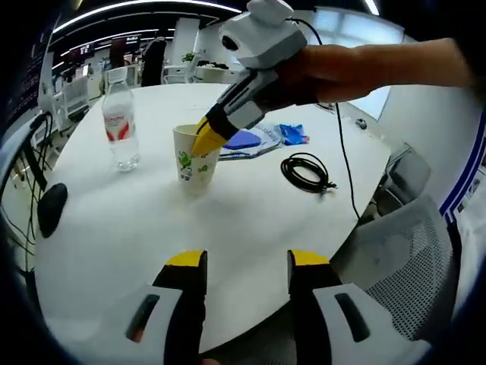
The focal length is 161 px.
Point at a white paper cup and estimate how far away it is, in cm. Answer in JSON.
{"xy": [194, 158], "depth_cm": 19.1}
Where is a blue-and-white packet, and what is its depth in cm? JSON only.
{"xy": [247, 140], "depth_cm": 36.4}
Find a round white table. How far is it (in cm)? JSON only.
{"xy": [250, 228], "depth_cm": 20.6}
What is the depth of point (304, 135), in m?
0.52
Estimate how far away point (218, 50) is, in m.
3.67
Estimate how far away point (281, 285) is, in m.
0.15
